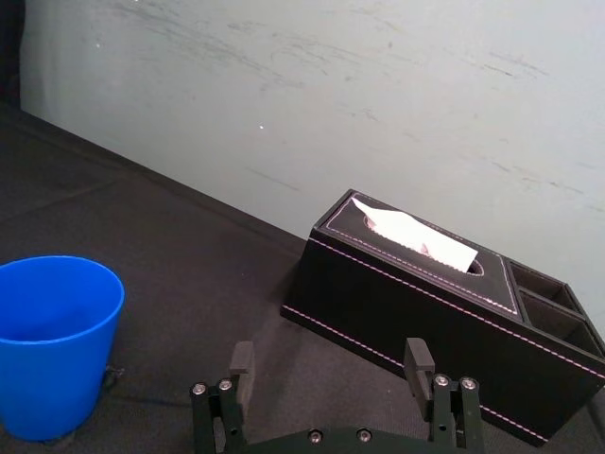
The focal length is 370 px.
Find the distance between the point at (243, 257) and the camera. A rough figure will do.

The scene depth at the point at (243, 257) is 40 centimeters.

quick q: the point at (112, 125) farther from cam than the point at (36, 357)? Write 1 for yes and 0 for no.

1

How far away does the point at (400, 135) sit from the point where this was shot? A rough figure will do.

The point at (400, 135) sits 64 centimeters from the camera.

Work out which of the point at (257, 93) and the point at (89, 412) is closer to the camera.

Measured from the camera, the closer of the point at (257, 93) and the point at (89, 412) is the point at (89, 412).

